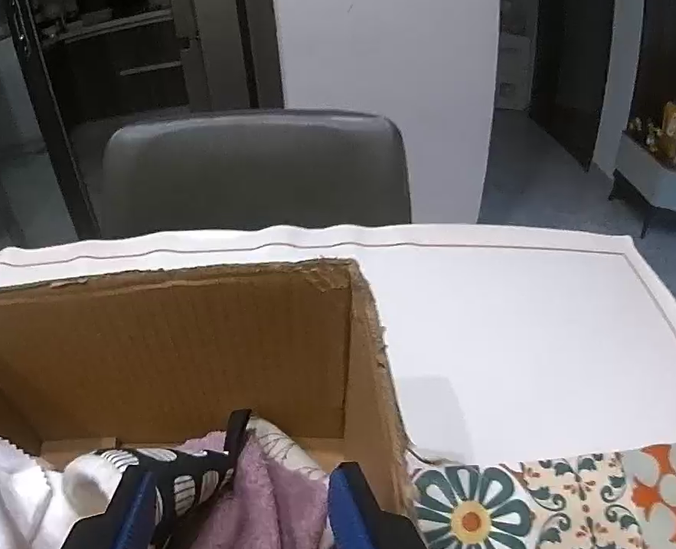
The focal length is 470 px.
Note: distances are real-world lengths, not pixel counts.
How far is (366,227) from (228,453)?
1.172ft

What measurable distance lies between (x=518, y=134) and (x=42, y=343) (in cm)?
311.8

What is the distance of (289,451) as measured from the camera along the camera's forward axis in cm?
24.8

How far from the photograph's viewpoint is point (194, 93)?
144.2 cm

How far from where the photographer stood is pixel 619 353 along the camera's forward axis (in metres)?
0.382

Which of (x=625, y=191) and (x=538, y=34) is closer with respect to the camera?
(x=625, y=191)

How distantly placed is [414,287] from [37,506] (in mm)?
359

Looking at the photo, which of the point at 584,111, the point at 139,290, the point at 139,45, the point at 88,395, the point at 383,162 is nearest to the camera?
the point at 139,290

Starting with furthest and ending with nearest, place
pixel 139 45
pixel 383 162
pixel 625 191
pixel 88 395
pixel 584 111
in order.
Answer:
1. pixel 139 45
2. pixel 584 111
3. pixel 625 191
4. pixel 383 162
5. pixel 88 395

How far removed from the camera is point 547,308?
426 mm

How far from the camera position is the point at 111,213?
538mm

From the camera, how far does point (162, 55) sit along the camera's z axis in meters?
2.783

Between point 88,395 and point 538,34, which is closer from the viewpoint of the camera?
point 88,395

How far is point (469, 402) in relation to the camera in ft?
1.111

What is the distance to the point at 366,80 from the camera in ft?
3.921

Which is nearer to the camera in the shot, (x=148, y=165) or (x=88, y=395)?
(x=88, y=395)

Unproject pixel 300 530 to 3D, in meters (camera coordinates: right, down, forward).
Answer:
(-0.014, 0.122, 0.204)

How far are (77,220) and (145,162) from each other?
119.2 cm

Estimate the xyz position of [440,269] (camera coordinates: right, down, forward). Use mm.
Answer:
(103, -7, 468)

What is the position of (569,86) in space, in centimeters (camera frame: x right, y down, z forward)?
(151.1, -122.0, 258.4)

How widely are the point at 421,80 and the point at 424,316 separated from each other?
97.9 cm

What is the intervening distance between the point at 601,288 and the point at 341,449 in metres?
0.346

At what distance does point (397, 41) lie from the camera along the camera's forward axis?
1.129 metres
